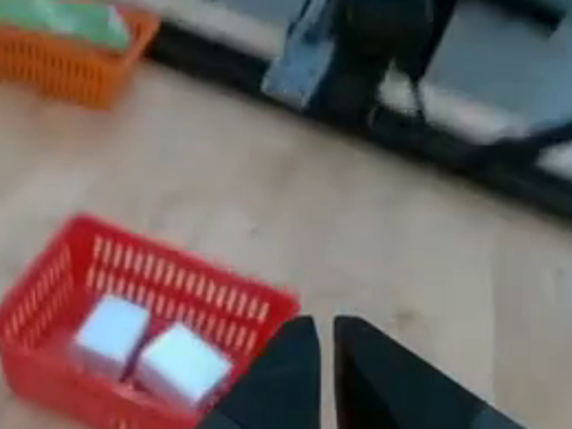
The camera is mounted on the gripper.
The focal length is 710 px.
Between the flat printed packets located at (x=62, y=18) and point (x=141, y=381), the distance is 13.5 in.
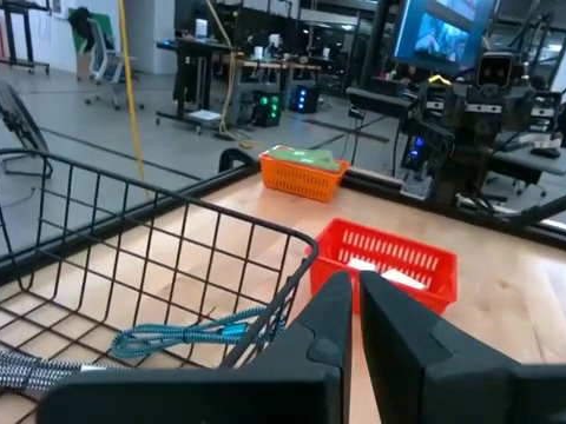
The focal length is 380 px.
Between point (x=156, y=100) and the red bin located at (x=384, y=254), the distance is 195.1 in.
